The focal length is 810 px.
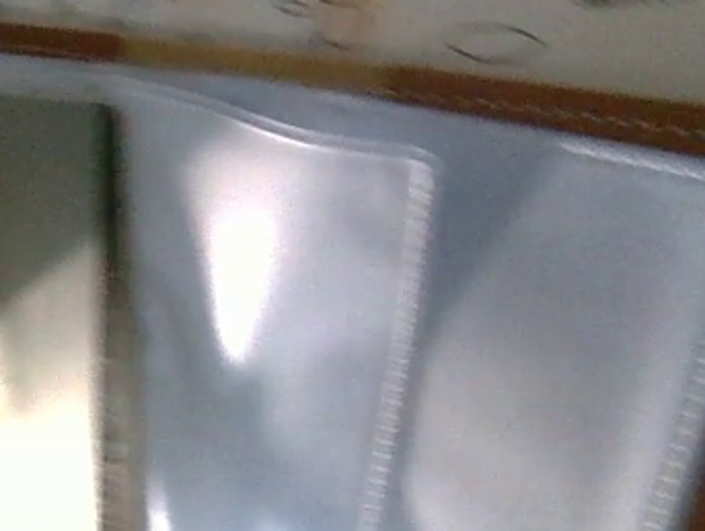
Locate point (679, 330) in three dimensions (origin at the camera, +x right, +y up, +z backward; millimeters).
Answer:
(38, -8, -99)

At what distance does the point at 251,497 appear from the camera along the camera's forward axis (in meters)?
0.126

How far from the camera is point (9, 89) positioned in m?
0.127

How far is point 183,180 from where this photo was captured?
117 millimetres

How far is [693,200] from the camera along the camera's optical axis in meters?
0.096

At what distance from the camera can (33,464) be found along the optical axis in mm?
147

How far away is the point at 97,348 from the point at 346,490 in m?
0.048

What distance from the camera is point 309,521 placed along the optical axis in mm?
122

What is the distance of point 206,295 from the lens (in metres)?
0.119

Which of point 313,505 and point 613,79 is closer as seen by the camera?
point 613,79

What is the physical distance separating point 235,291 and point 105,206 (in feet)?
0.084

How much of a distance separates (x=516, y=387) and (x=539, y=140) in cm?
3.1

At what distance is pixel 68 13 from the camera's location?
128mm

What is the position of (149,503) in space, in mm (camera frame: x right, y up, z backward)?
(-36, -42, -137)

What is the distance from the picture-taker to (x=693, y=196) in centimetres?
9.6

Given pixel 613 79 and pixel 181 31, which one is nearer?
pixel 613 79

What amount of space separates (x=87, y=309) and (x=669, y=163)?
3.49 inches

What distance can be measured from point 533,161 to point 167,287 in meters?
0.057

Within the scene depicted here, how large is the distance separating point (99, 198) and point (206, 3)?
0.034 meters

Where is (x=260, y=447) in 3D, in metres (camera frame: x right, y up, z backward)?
(-0.014, -0.028, -0.122)
